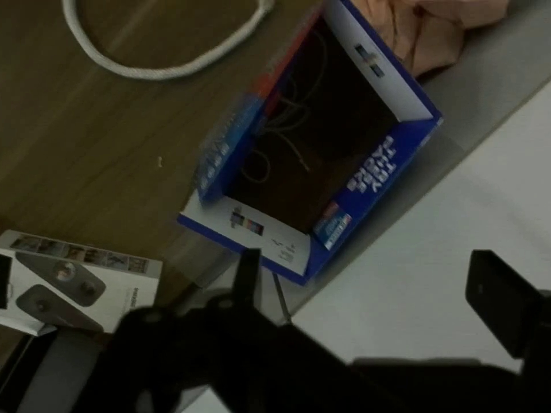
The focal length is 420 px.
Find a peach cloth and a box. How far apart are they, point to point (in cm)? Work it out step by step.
Peach cloth: pixel (420, 26), depth ≈ 61.0 cm
Box: pixel (313, 144), depth ≈ 65.5 cm
Difference across the image ≈ 22.4 cm
Depth difference = 65.5 − 61.0 = 4.5 cm
Total distance = √(difference across the image² + depth difference²) = √(22.4² + 4.5²) = 22.8 cm
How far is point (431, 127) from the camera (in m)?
0.429
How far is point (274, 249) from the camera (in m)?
0.479
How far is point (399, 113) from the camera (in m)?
0.477
